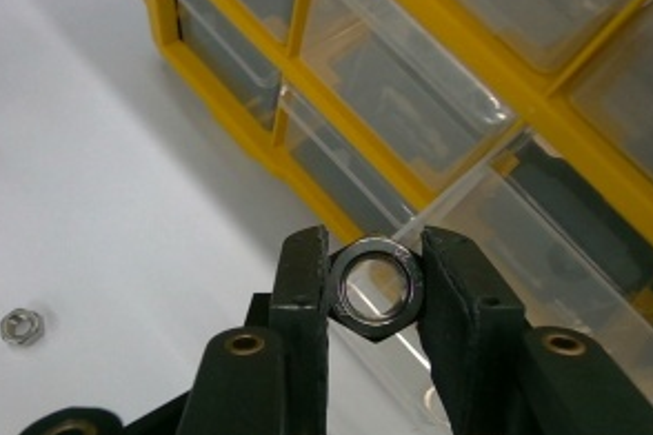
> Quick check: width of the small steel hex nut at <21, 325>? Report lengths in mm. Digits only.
25
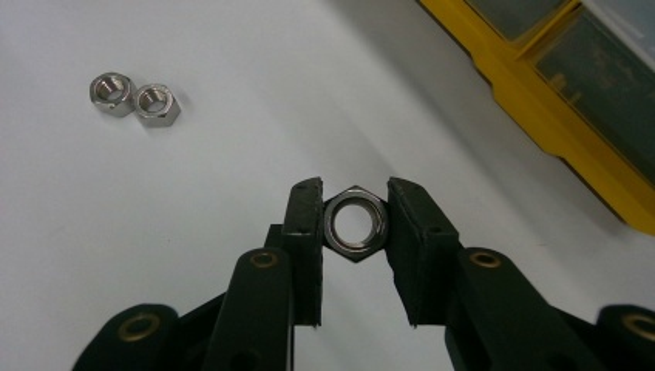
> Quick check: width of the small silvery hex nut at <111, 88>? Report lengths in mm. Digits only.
22
